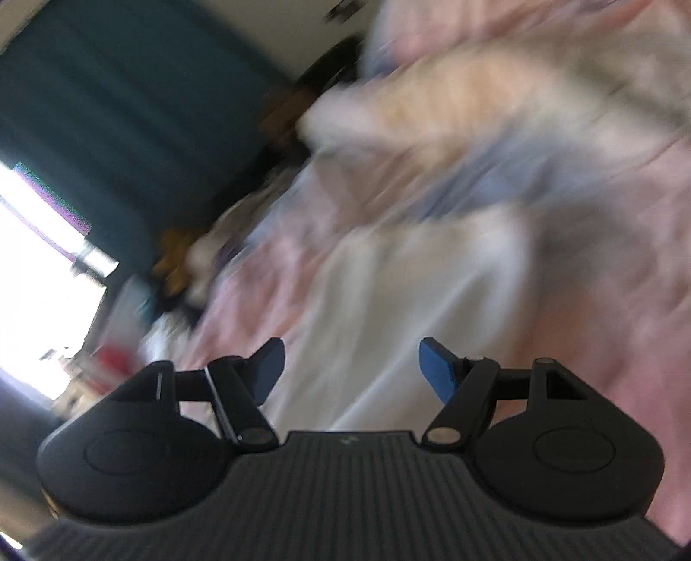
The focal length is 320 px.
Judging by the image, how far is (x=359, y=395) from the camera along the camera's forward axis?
0.268 m

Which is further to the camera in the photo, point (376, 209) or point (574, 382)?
point (376, 209)

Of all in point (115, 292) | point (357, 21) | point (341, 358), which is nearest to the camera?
point (341, 358)

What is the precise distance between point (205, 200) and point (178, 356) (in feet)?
2.720

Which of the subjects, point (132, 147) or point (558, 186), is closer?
point (558, 186)

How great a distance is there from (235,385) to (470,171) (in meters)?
0.347

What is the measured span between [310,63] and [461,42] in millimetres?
1436

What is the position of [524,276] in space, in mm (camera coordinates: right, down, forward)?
(136, 5, 229)

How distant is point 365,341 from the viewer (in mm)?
305

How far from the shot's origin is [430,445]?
0.056 metres

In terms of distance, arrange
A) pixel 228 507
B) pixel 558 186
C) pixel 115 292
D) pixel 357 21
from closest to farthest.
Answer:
pixel 228 507, pixel 558 186, pixel 357 21, pixel 115 292

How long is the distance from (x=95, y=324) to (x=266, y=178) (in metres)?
1.219

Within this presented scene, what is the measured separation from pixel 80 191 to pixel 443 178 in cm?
157.0

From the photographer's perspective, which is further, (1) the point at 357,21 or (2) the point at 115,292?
(2) the point at 115,292

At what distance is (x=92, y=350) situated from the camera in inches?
50.00

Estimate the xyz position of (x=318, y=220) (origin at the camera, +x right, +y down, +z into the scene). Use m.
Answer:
(-0.049, -0.074, 0.479)

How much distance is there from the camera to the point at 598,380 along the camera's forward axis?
0.481 feet

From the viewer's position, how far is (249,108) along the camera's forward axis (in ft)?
5.160

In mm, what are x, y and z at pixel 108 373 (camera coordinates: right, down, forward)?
(-1069, 455, 1074)

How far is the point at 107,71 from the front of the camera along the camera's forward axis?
1.068 m

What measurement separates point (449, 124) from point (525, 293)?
9.65 inches

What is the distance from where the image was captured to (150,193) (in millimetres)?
1322

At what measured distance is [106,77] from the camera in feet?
3.523
